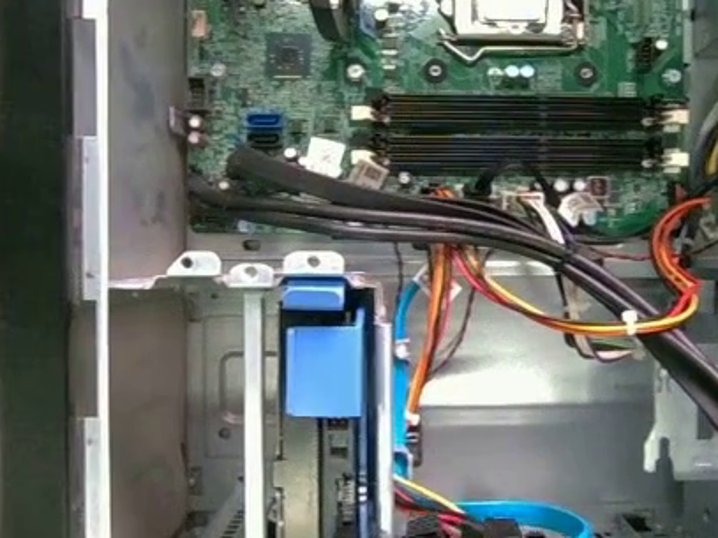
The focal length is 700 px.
I want to know how far pixel 80,120 is from the camera. Use m. Answer in JSON.
Answer:
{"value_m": 0.196}
Work out which of pixel 549,180 and pixel 30,433 is closer to the camera. Answer in JSON.
Answer:
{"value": "pixel 30,433"}
How far into the scene is pixel 104,418, counting from the camera (m)? Answer in JSON.
Answer:
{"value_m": 0.198}
How far is pixel 683,260 from me, looking through this camera (m)? Answer in JSON.
Answer:
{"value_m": 0.319}
distance from camera to pixel 50,309 (m)? Answer in JSON.
Answer:
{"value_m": 0.191}
